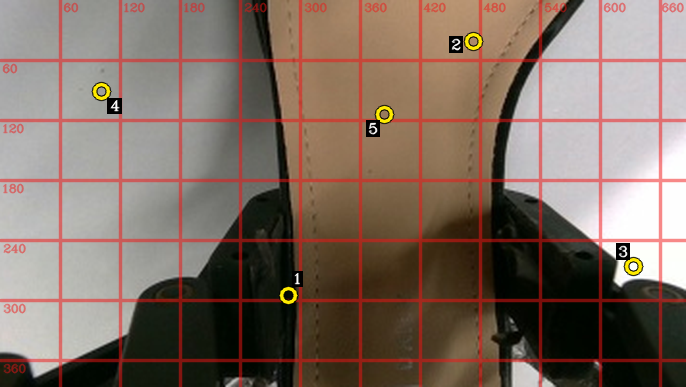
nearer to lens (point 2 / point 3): point 2
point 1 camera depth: 8.5 centimetres
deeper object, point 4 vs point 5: point 4
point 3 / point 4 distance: 17.4 centimetres
